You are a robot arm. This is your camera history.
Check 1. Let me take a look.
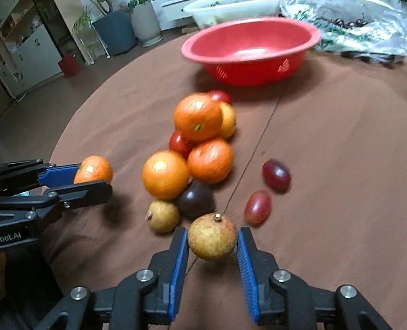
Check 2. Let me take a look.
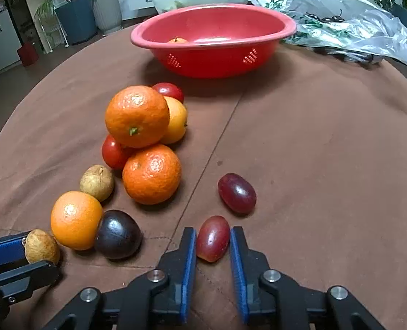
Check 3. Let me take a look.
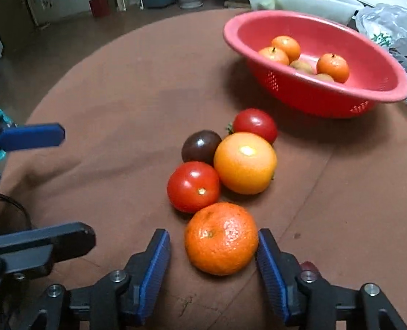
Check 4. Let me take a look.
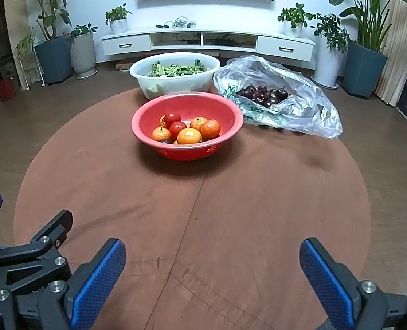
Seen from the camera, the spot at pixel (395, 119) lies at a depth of 1.61 m.
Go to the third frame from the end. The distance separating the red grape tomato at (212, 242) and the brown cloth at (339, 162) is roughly 0.12 m.
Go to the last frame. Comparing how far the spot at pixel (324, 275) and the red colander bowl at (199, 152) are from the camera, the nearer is the spot at pixel (324, 275).
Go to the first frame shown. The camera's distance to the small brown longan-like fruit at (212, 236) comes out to 0.11 m.
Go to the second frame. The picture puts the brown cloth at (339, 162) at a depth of 0.15 m.
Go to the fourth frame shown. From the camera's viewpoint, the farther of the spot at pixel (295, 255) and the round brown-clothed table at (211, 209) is the round brown-clothed table at (211, 209).
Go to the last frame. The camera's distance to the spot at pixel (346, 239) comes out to 0.26 m.
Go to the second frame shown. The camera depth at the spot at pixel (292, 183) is 0.15 m.
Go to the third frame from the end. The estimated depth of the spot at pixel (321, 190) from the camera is 0.14 m.
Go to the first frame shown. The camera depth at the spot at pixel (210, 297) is 0.13 m.
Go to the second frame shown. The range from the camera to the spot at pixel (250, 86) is 0.22 m.
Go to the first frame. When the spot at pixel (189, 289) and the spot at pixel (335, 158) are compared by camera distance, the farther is the spot at pixel (335, 158).
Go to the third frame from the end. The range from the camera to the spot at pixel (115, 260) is 0.12 m.
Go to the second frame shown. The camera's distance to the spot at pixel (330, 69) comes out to 0.24 m.
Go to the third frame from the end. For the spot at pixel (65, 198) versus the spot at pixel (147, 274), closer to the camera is the spot at pixel (147, 274).
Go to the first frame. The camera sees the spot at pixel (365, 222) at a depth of 0.13 m.
